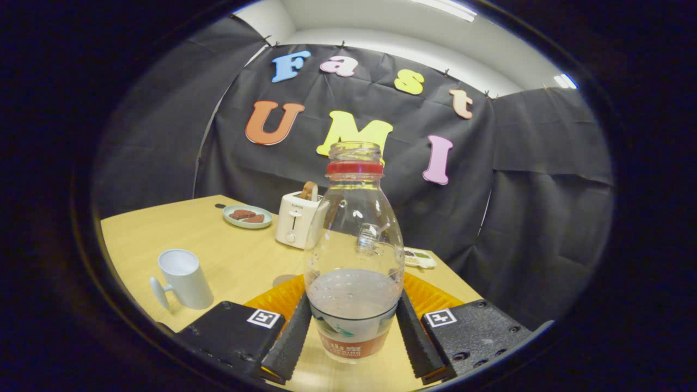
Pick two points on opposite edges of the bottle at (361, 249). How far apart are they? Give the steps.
Actual size ≈ 5.5 cm
Edges: (306, 249), (403, 249)
Size in the image = 403 - 306 = 97 px
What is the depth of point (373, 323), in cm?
8.5
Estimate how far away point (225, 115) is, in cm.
77.0
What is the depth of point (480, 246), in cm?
88.3
